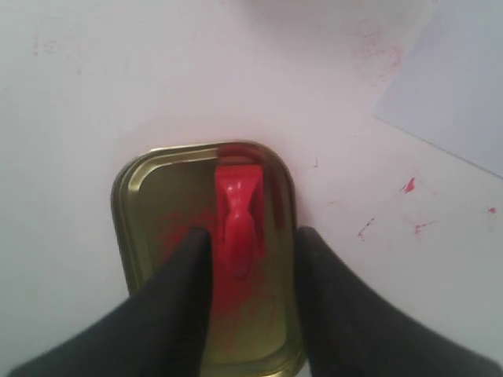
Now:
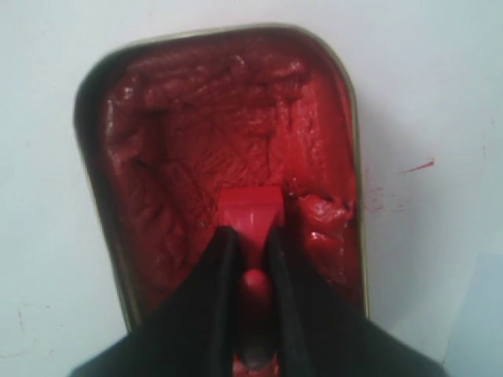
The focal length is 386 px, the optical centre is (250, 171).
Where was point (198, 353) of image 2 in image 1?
on the gripper
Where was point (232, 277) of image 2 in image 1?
on the gripper
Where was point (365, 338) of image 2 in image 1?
on the gripper
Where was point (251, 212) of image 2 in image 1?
moved
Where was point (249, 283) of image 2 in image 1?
on the gripper
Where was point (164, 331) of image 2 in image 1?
on the gripper
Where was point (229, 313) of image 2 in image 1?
on the gripper
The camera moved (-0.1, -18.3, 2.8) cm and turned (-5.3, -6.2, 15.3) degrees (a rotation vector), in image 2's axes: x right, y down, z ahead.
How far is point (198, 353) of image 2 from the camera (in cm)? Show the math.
In image 1: it moves with the camera, so can't triangulate
Depth ≈ 6.5 cm
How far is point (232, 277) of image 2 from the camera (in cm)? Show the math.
In image 1: it moves with the camera, so can't triangulate
Depth ≈ 9.2 cm
